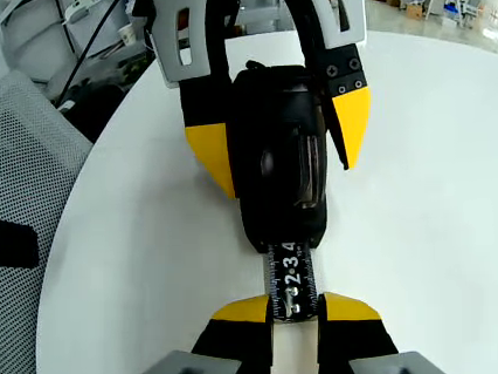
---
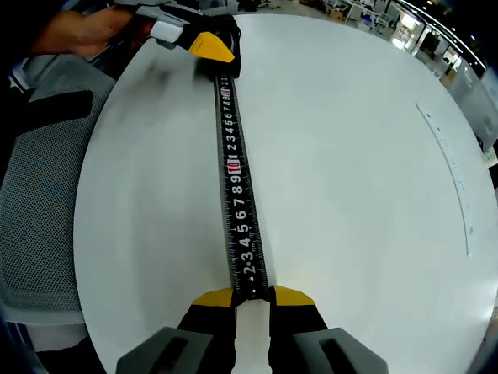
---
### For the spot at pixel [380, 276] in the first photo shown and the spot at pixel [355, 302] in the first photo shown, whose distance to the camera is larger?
spot at pixel [380, 276] in the first photo shown

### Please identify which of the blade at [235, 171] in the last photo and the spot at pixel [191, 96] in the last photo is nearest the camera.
blade at [235, 171] in the last photo

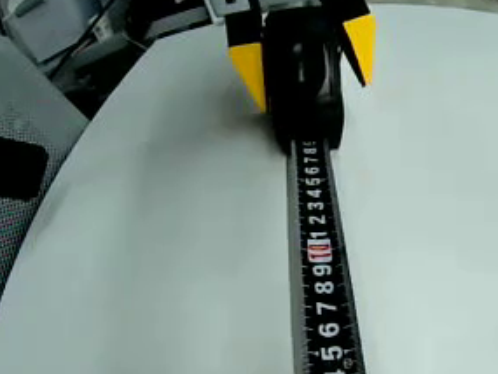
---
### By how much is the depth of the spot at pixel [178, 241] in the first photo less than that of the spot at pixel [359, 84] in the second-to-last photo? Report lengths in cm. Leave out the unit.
3.1

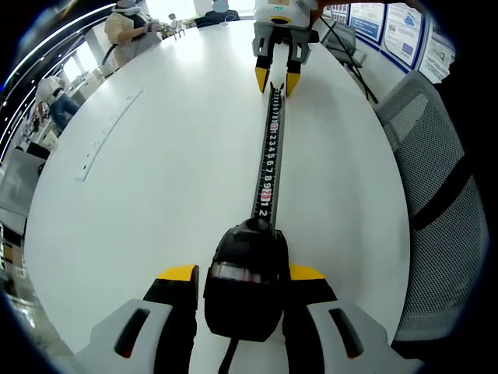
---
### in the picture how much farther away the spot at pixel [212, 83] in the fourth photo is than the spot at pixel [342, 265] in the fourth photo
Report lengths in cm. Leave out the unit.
15.6

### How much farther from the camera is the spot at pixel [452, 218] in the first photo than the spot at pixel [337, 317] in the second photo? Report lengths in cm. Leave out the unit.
2.3

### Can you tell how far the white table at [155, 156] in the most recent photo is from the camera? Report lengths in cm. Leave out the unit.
22.2

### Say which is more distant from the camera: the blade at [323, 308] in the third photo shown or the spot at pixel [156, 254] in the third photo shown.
spot at pixel [156, 254] in the third photo shown

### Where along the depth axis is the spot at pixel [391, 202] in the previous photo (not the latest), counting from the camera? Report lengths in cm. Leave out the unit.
18.9

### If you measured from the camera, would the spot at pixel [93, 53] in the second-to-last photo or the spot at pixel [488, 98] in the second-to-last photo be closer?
spot at pixel [488, 98] in the second-to-last photo

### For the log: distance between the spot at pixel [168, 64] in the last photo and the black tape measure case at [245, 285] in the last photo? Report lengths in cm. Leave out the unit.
67.5

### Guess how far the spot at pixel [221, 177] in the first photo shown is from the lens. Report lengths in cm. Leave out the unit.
13.1

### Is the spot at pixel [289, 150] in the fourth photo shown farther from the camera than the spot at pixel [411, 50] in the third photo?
no

